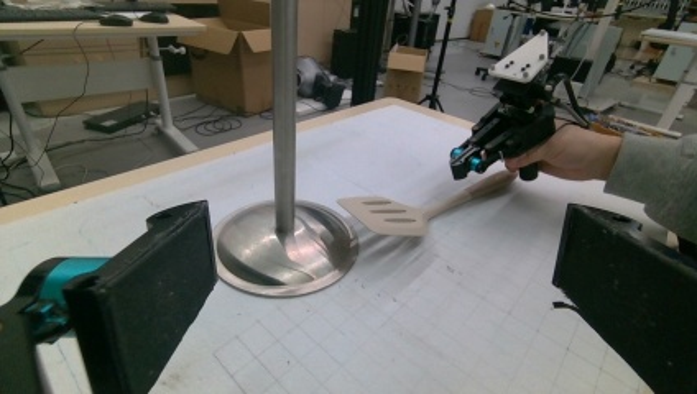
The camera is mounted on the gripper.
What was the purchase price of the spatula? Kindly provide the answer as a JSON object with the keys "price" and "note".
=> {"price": null, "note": "The purchase price of the spatula cannot be determined from the photo."}
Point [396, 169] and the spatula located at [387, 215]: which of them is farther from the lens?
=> point [396, 169]
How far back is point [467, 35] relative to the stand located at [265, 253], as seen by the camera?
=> 4513 millimeters
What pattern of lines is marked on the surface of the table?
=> A faint grid.
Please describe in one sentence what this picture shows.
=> The picture shows a white-topped table in a cluttered workspace, where a slotted spatula lies near a metal pole with a round base, while a person's hand is beside a black gripper and another gripper's dark jaws frame the foreground.
